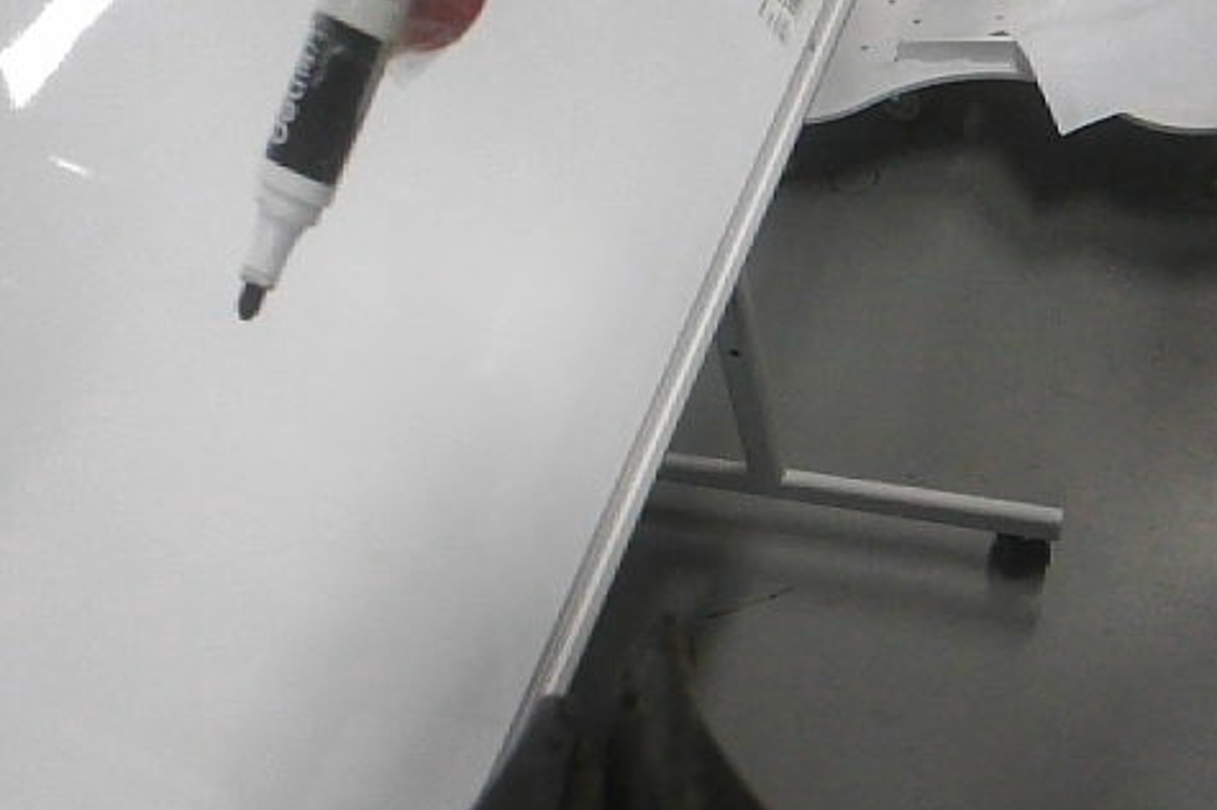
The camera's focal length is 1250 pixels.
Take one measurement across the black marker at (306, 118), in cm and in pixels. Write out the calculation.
Actual size ≈ 1.3 cm
Edges: (280, 108), (354, 136)
Size in the image = √((354 − 280)² + (136 − 108)²) = 79 px
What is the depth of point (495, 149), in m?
0.52
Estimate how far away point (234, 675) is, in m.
0.44
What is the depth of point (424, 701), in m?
0.49
